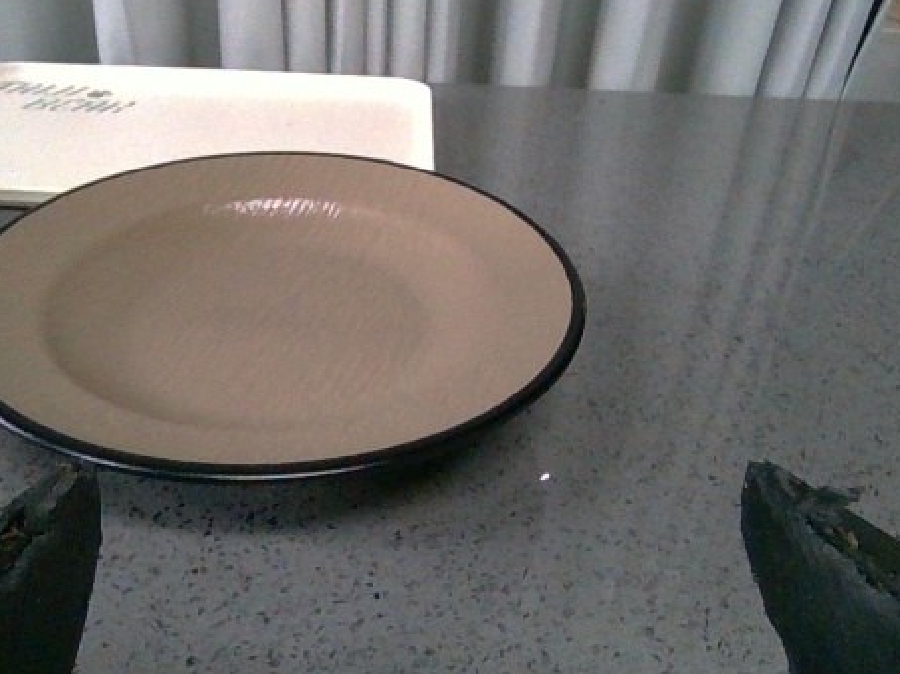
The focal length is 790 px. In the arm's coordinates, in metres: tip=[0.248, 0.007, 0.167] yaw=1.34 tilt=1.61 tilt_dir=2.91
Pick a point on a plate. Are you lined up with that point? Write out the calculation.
Plate: at (262, 308)
Where the gripper would land if it went straight down: below the picture
Gap right in the picture ≈ -0.044 m
Gap up in the picture ≈ 0.214 m
Picture right, in the arm's axes = (cos(yaw), sin(yaw)) = (cos(1.34), sin(1.34)) = (0.229, 0.973)
Picture up, in the arm's axes = (-sin(yaw), cos(yaw)) = (-0.973, 0.229)
Move = gap right * picture right + gap up * picture up = -0.044 * (0.229, 0.973) + 0.214 * (-0.973, 0.229) = (-0.218, 0.006) m
Goal = tip + move = (0.248, 0.007) + (-0.218, 0.006) = (0.030, 0.013) m
Distance to move = sqrt((-0.218)^2 + 0.006^2) = 0.218 m
Lined up (within 0.02 m)? 0.218 >= 0.02, so no
